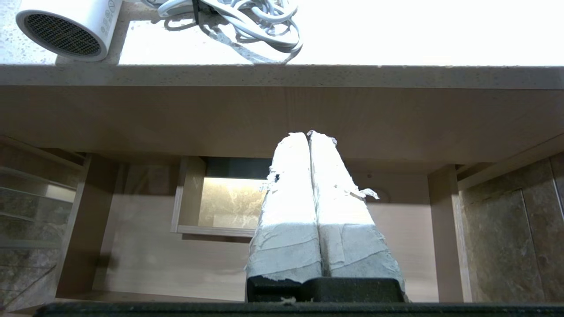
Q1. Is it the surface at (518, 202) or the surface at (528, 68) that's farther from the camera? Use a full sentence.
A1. Of the pair the surface at (518, 202) and the surface at (528, 68), the one farther out is the surface at (518, 202).

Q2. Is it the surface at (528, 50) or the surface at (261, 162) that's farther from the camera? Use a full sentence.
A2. Of the pair the surface at (528, 50) and the surface at (261, 162), the one farther out is the surface at (261, 162).

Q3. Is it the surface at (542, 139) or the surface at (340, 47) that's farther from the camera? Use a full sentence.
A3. Of the pair the surface at (542, 139) and the surface at (340, 47), the one farther out is the surface at (542, 139).

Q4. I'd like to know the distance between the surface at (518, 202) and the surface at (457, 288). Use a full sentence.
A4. In the real scene, the surface at (518, 202) and the surface at (457, 288) are separated by 21.9 cm, point to point.

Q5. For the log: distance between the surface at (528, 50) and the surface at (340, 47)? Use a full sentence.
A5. A straight line from the surface at (528, 50) to the surface at (340, 47) would be 16.5 cm long.

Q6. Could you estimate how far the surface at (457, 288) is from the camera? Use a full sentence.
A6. The estimated depth of the surface at (457, 288) from the camera is 60.3 cm.

